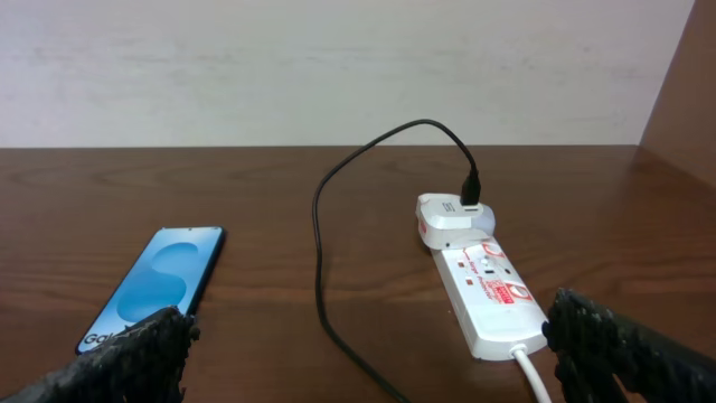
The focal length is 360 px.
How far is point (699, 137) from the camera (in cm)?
52.9
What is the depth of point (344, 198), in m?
0.469
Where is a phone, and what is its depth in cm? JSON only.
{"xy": [165, 280], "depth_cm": 33.1}
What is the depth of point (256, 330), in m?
0.291
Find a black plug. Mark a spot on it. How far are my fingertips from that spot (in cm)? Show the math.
Where the fingertips would meet: pixel (353, 333), depth ≈ 9.5 cm
Black plug: pixel (471, 186), depth ≈ 34.6 cm
Ahead = object depth - fingertip depth = 34.6 - 9.5 = 25.1 cm
Right of the fingertips ≈ 11.2 cm
Down from the fingertips ≈ -4.8 cm
Straight-line distance = √(ahead² + right² + down²) = √(25.1² + 11.2² + (-4.8)²) = 27.9 cm
